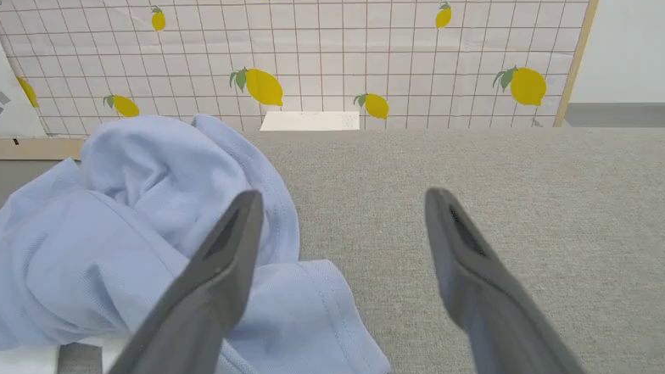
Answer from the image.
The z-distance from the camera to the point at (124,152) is 0.26 m.
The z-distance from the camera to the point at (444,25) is 0.80 m.
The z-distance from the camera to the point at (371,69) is 0.85 m.
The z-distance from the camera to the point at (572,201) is 0.32 m.
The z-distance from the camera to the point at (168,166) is 0.26 m.
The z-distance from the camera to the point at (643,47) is 0.98 m.
